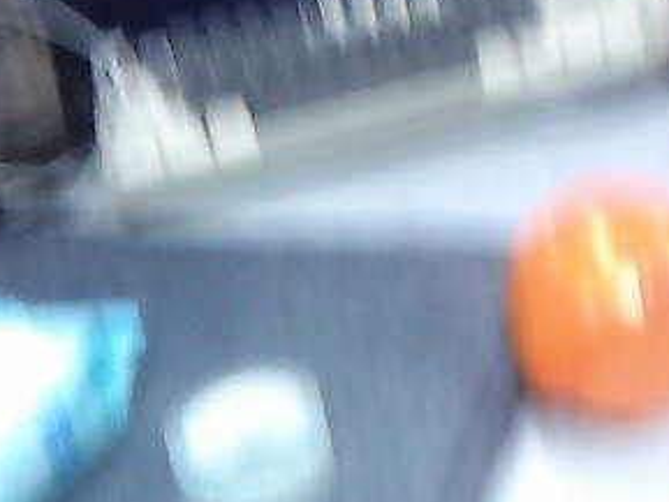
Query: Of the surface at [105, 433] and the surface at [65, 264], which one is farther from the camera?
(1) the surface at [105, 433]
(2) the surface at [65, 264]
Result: (2) the surface at [65, 264]
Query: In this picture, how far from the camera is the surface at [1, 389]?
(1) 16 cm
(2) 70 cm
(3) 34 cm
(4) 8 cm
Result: (3) 34 cm
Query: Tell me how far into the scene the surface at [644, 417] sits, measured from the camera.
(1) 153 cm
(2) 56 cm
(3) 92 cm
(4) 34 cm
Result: (4) 34 cm
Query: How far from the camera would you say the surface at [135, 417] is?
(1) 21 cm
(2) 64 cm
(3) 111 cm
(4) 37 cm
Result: (4) 37 cm
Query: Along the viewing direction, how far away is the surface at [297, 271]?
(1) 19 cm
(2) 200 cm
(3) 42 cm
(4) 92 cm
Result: (3) 42 cm
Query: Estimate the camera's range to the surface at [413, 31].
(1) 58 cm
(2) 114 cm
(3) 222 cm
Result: (1) 58 cm
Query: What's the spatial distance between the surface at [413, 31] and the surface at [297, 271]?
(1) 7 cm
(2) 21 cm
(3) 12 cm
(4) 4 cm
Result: (2) 21 cm
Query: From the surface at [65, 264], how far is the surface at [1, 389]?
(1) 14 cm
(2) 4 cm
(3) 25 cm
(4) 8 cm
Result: (1) 14 cm
